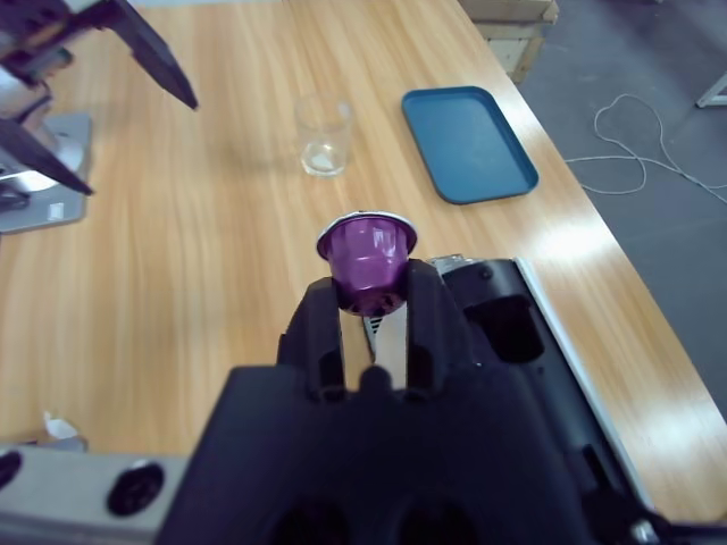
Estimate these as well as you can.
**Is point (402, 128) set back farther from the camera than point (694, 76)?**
no

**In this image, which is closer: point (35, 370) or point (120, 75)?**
point (35, 370)

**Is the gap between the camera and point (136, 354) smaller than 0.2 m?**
no

